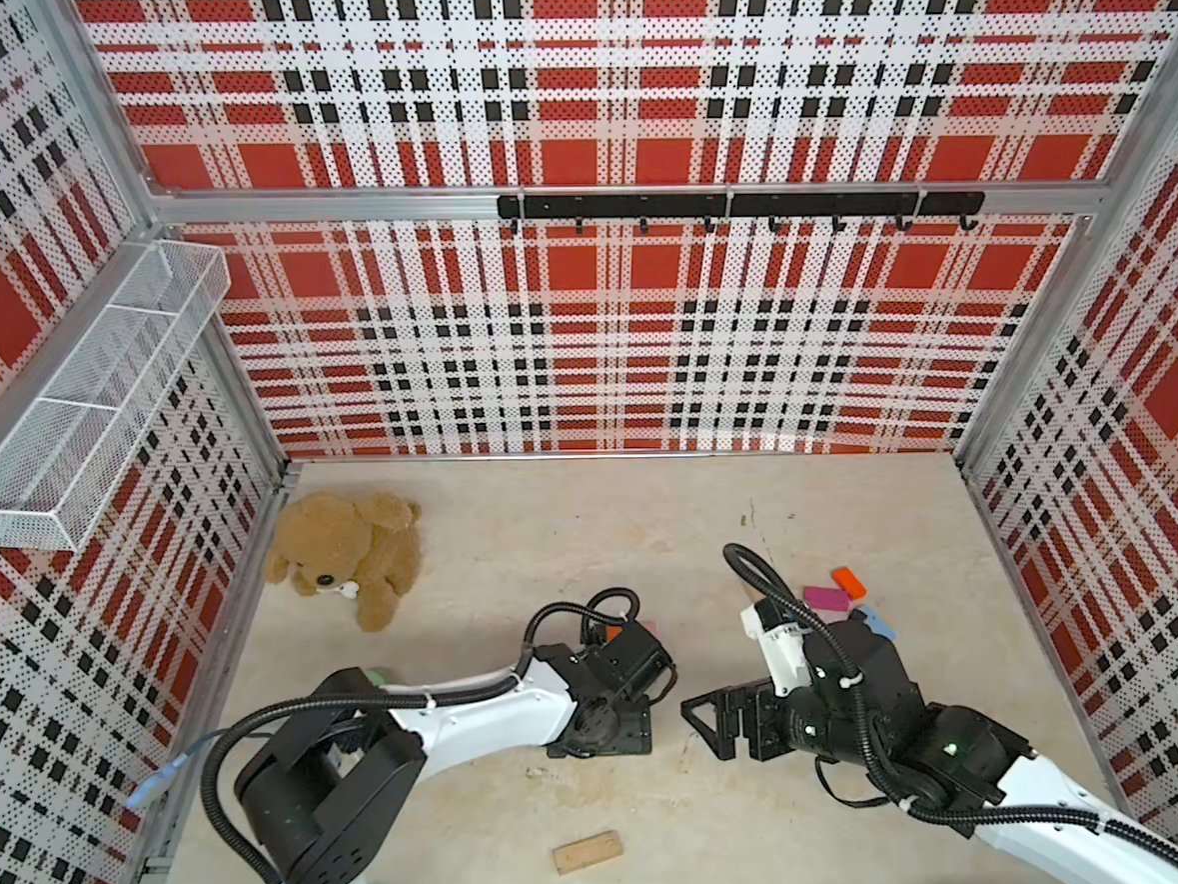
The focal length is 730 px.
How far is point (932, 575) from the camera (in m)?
1.075
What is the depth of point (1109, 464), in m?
0.938
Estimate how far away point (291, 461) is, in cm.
126.8
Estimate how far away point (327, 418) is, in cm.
120.7
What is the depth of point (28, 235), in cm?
73.8
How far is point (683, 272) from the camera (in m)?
1.020
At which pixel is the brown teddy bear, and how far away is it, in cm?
(366, 550), 95.7 cm
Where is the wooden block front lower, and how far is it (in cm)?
(587, 851), 83.0 cm
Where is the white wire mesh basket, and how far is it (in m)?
(43, 484), 0.694 m
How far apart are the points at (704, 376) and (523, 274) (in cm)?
33.6
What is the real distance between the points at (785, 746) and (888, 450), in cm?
75.2
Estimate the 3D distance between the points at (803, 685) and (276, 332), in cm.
88.3
